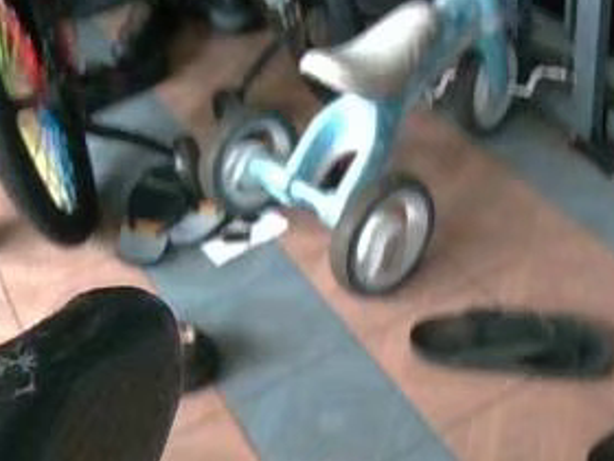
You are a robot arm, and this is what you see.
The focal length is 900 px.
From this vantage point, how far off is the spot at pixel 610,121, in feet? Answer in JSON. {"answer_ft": 4.1}
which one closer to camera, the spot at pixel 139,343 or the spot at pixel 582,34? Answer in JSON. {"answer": "spot at pixel 139,343"}
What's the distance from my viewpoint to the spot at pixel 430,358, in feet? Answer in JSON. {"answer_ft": 3.6}
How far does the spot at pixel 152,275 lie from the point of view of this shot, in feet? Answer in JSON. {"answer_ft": 4.2}
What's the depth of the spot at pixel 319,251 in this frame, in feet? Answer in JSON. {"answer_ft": 4.2}
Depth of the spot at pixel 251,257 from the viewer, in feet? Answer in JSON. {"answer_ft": 4.2}
